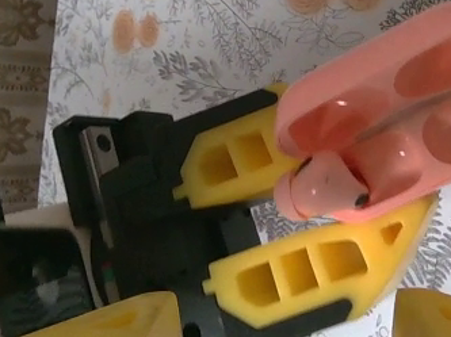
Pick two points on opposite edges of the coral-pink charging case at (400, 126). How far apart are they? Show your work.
True size ≈ 4.0 cm
Edge pixels: (362, 46), (431, 191)
Apparent size = √((431 - 362)² + (191 - 46)²) = 161 px
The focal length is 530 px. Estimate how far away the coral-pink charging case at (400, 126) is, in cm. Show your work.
Distance from the camera = focal length × true size / apparent size = 530 × 4.0 / 161 = 13.2 cm
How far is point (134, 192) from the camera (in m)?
0.15
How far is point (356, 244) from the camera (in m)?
0.14
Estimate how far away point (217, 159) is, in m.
0.15
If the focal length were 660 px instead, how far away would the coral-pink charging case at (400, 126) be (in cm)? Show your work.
Distance from the camera = focal length × true size / apparent size = 660 × 4.0 / 161 = 16.4 cm
